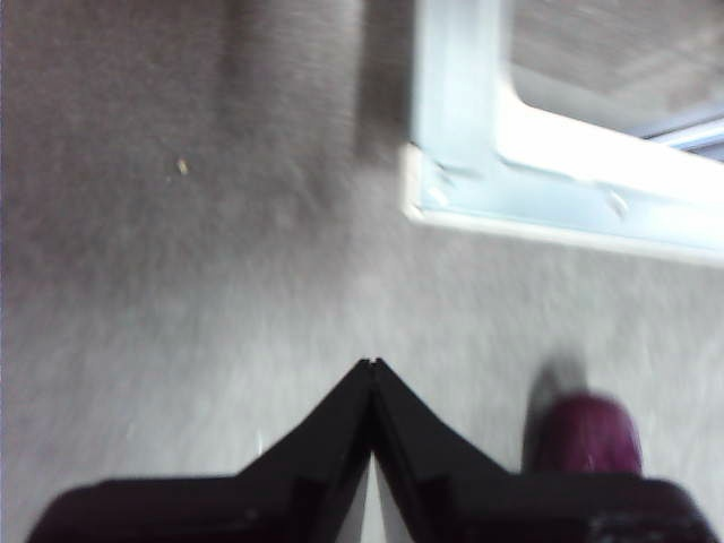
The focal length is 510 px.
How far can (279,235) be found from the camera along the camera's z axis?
0.182 metres

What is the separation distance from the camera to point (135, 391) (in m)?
0.163

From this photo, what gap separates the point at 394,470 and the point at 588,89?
22.5cm

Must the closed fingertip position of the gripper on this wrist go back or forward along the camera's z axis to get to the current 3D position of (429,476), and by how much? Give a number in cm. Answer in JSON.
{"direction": "back", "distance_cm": 4.7}

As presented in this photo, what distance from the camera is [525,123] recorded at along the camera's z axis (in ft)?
0.561

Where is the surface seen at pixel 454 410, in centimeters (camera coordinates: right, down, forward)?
(3.6, 5.9, 22.0)

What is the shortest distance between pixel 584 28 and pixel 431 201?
157mm

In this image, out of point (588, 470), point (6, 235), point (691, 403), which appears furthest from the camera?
point (691, 403)

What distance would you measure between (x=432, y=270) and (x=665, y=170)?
99 mm

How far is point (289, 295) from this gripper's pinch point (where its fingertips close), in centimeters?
7.2

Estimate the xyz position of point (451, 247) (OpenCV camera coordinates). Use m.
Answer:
(0.034, -0.011, 0.217)

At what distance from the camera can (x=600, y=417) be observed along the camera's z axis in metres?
0.222

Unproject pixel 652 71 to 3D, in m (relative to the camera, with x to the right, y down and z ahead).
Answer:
(0.147, -0.105, 0.270)

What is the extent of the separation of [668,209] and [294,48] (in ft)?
0.504

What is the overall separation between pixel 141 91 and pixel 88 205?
3.9 cm

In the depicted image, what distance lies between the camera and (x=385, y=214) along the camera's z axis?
20.2 centimetres

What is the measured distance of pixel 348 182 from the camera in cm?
19.4

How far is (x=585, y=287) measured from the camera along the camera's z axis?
0.835 feet

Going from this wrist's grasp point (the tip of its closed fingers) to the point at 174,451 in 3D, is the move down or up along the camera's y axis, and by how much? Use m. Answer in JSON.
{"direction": "down", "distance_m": 0.029}

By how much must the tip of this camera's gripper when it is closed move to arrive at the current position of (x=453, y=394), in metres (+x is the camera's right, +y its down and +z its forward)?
(0.034, 0.023, 0.097)

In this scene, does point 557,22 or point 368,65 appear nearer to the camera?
point 368,65

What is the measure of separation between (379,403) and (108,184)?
4.35 inches

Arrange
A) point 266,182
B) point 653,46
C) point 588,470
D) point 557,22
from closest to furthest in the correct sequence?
point 266,182, point 588,470, point 557,22, point 653,46

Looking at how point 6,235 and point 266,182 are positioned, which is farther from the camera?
point 266,182

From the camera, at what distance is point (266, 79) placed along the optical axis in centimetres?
17.8

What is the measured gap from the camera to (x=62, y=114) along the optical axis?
15.1 cm

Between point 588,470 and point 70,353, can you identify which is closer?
point 70,353
